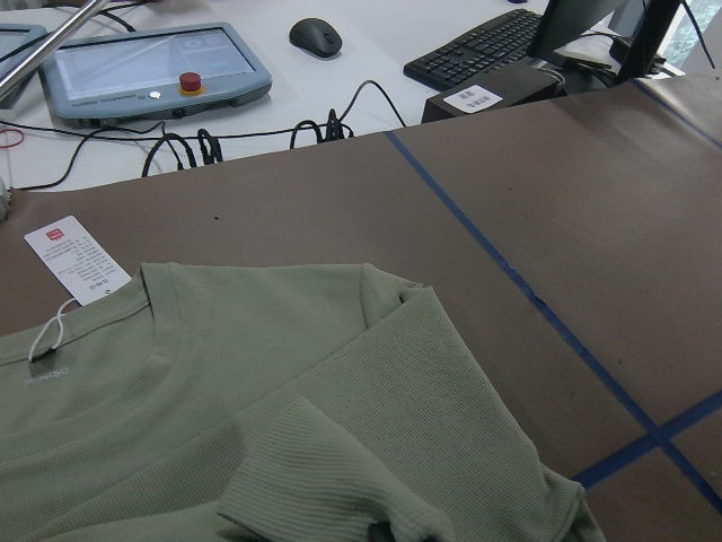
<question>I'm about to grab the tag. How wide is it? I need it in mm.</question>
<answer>42 mm</answer>
